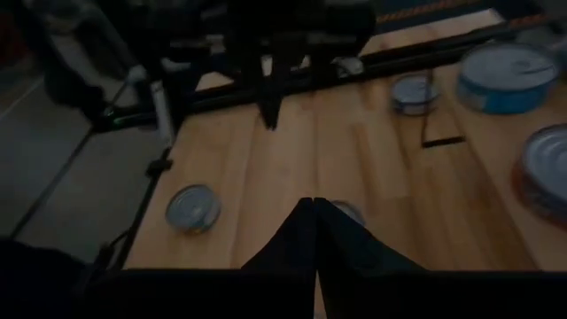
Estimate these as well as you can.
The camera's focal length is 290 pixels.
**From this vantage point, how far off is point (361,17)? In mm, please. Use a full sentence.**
Point (361,17) lies at roughly 237 mm from the camera.

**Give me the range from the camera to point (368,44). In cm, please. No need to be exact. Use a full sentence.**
The estimated depth of point (368,44) from the camera is 71 cm.

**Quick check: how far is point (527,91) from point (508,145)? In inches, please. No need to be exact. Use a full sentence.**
The distance of point (527,91) from point (508,145) is about 2 in.

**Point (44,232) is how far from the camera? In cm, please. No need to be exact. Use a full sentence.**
Point (44,232) appears at a camera distance of 175 cm.

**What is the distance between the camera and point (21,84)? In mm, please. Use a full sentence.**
The camera sees point (21,84) at a depth of 3501 mm.

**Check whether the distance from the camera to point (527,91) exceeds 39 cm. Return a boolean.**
False

